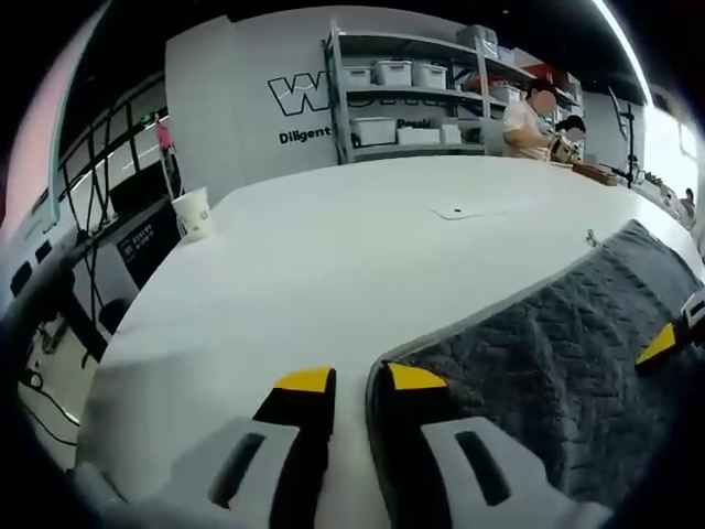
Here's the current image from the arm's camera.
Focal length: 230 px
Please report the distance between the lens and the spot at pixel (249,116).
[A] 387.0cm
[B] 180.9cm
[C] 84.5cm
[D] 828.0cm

[B] 180.9cm

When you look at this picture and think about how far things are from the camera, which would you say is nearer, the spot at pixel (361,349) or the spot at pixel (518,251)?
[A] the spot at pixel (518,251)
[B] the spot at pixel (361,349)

[B] the spot at pixel (361,349)

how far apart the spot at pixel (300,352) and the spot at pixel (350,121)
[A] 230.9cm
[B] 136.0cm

[A] 230.9cm

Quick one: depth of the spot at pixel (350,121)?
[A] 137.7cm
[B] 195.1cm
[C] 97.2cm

[B] 195.1cm

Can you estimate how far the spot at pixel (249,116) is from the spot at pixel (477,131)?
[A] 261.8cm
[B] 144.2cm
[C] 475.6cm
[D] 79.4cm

[A] 261.8cm

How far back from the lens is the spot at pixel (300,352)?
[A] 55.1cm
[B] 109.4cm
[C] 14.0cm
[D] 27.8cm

[C] 14.0cm

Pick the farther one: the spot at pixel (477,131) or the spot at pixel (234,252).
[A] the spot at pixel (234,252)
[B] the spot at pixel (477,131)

[B] the spot at pixel (477,131)

